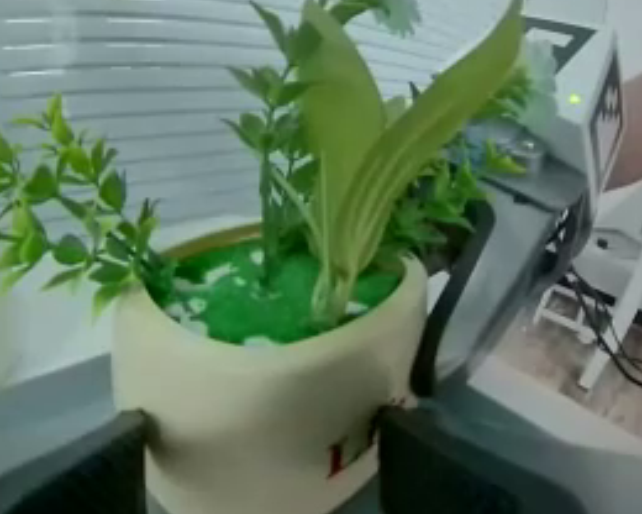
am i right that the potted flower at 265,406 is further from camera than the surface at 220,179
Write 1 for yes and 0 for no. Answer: 0
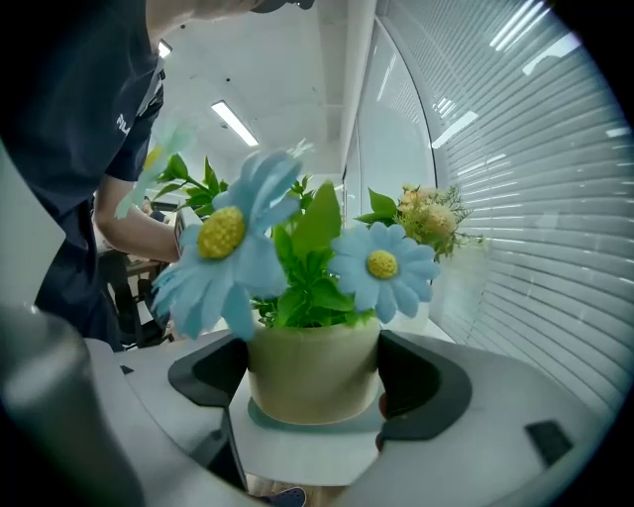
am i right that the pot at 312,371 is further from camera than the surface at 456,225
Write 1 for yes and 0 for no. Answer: 0
